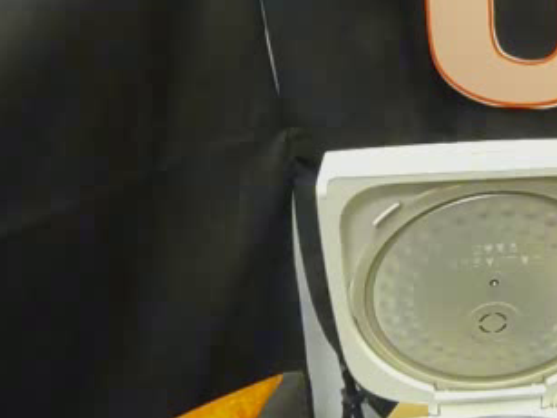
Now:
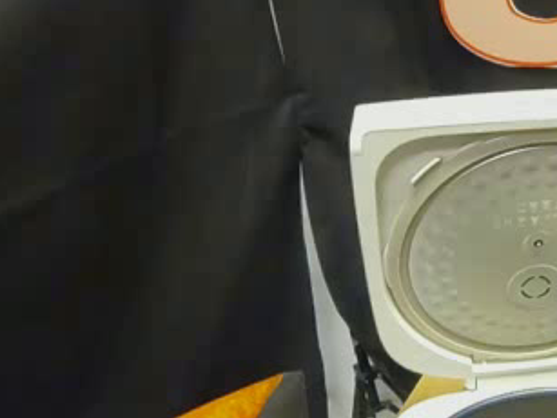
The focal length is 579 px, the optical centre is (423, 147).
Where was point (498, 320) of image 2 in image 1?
[458, 352]
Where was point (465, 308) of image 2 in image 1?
[426, 339]
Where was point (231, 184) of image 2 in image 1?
[224, 211]
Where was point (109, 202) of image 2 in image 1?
[106, 226]
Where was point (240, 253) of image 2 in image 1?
[231, 277]
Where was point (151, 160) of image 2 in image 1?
[147, 187]
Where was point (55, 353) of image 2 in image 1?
[49, 366]
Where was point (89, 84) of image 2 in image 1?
[90, 114]
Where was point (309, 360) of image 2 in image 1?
[297, 382]
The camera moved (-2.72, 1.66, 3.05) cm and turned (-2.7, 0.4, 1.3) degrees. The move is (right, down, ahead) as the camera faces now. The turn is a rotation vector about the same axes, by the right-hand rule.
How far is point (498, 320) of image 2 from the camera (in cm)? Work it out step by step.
Match in image 1: (458, 352)
Lens distortion: too large to triangulate
Estimated depth ≈ 41.7 cm
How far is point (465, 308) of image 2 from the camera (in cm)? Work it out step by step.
Match in image 1: (426, 339)
Lens distortion: too large to triangulate
Estimated depth ≈ 41.0 cm
